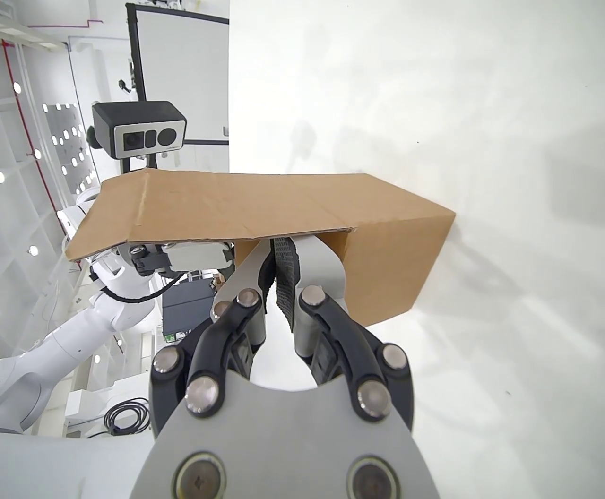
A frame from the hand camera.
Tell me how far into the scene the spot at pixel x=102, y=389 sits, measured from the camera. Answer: 203.1 in or so.
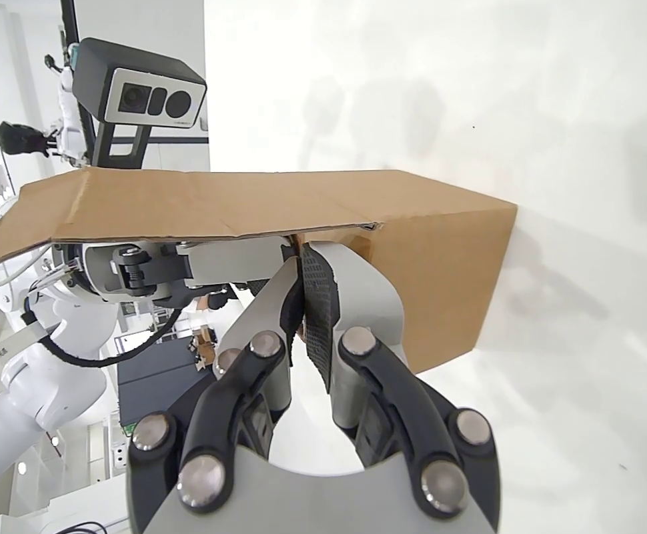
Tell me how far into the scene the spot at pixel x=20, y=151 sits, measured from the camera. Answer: 69.0 in or so.
